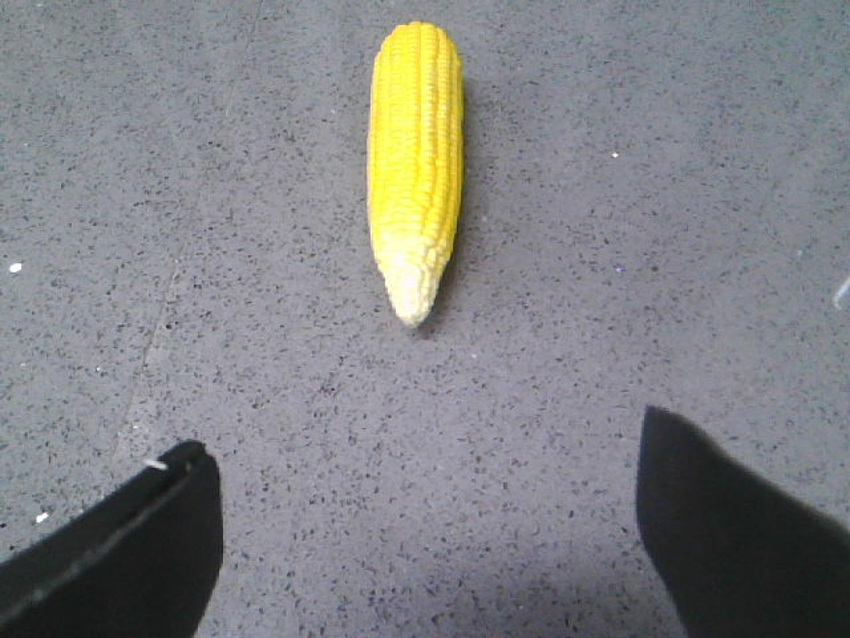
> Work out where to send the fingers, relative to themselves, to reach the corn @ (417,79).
0.7 cm to the left, then 6.1 cm up, then 25.6 cm forward
